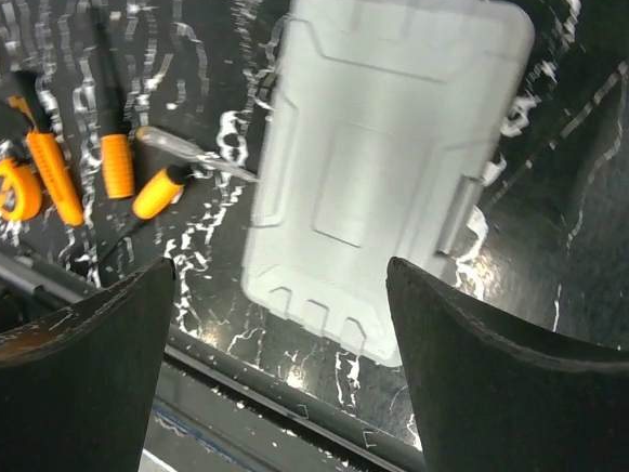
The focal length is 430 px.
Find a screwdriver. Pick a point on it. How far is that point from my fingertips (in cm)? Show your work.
Where the fingertips would meet: at (281, 272), depth: about 14.9 cm
Screwdriver: at (117, 169), depth: about 35.6 cm
Ahead = object depth - fingertip depth = 35.6 - 14.9 = 20.7 cm
Right of the fingertips: about -14.1 cm
Down from the fingertips: about -5.9 cm
Distance = sqrt(ahead^2 + right^2 + down^2) = sqrt(20.7^2 + (-14.1)^2 + (-5.9)^2) = 25.7 cm
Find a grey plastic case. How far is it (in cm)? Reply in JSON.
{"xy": [402, 76], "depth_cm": 20.3}
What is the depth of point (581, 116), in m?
0.213
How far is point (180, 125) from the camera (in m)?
0.336
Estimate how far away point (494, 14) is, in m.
0.182
